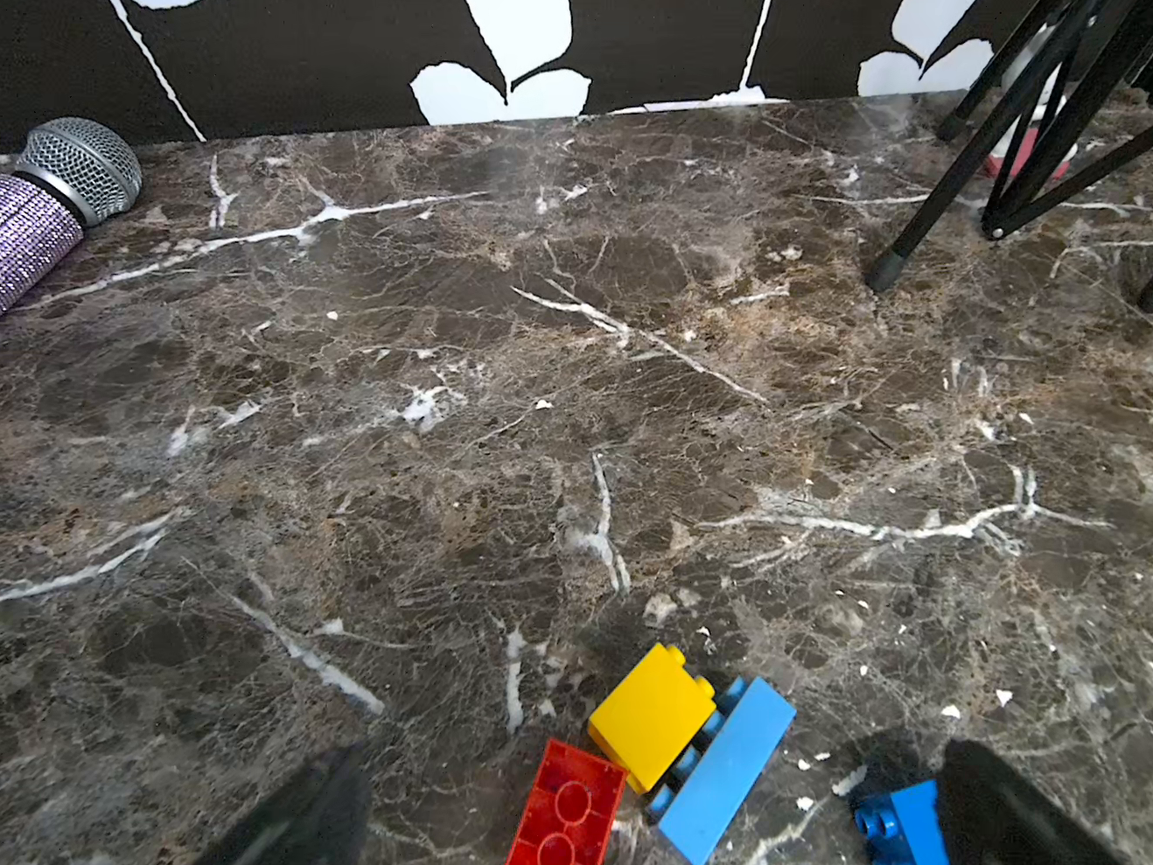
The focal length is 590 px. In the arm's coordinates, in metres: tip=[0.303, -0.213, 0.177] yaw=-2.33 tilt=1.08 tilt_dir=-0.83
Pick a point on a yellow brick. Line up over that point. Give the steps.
Yellow brick: at (642, 725)
Going straight down, the gripper lands at: (594, 825)
Offset right in the image ≈ 0.015 m
Offset up in the image ≈ 0.029 m
Image right, in the arm's axes = (cos(yaw), sin(yaw)) = (cos(-2.33), sin(-2.33)) = (-0.688, -0.725)
Image up, in the arm's axes = (-sin(yaw), cos(yaw)) = (0.725, -0.688)
Move = offset right × image right + offset up × image up = 0.015 × (-0.688, -0.725) + 0.029 × (0.725, -0.688) = (0.011, -0.031) m
Target = tip + move = (0.303, -0.213) + (0.011, -0.031) = (0.314, -0.244) m
Length of the move = √(0.011² + (-0.031)²) = 0.033 m
Already lined up (within 0.02 m)? 0.033 ≥ 0.02, so no
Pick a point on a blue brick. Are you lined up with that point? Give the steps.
Blue brick: at (695, 812)
Going straight down, the gripper lands at: (594, 825)
Offset right in the image ≈ 0.034 m
Offset up in the image ≈ 0.003 m
Image right, in the arm's axes = (cos(yaw), sin(yaw)) = (cos(-2.33), sin(-2.33)) = (-0.688, -0.725)
Image up, in the arm's axes = (-sin(yaw), cos(yaw)) = (0.725, -0.688)
Move = offset right × image right + offset up × image up = 0.034 × (-0.688, -0.725) + 0.003 × (0.725, -0.688) = (-0.021, -0.027) m
Target = tip + move = (0.303, -0.213) + (-0.021, -0.027) = (0.282, -0.240) m
Length of the move = √((-0.021)² + (-0.027)²) = 0.034 m
Lined up (within 0.02 m)? 0.034 ≥ 0.02, so no
